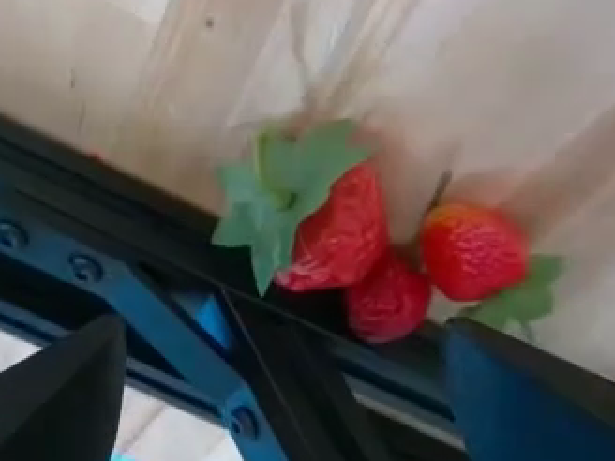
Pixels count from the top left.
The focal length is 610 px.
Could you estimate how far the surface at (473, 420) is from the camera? Depth: 98 mm.
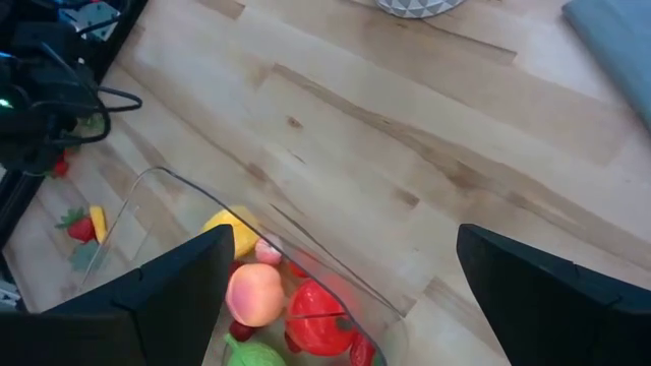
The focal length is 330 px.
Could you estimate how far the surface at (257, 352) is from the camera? Depth: 272 mm.
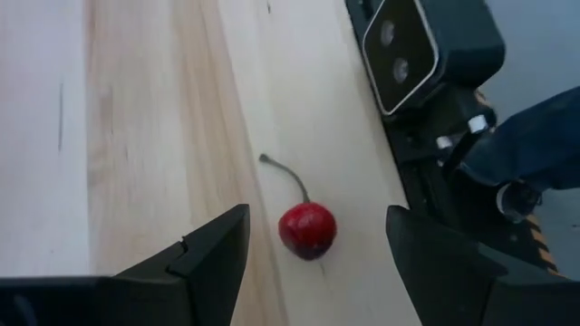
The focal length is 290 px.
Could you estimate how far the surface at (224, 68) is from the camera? Depth: 150 mm.
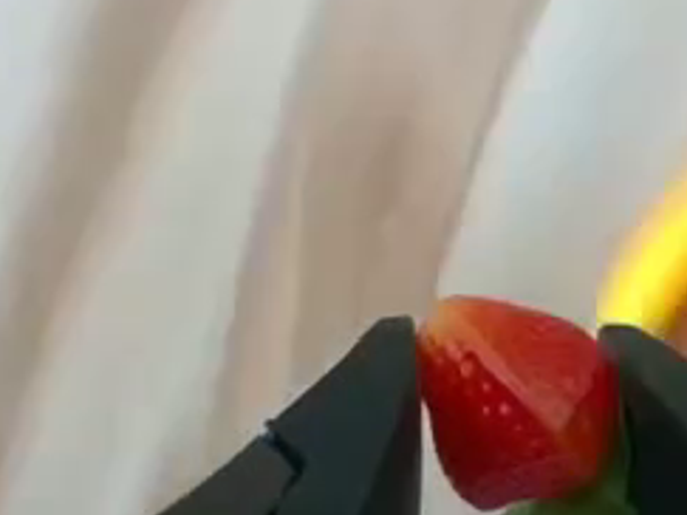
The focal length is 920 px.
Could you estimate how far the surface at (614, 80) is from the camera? Depth: 179 mm.
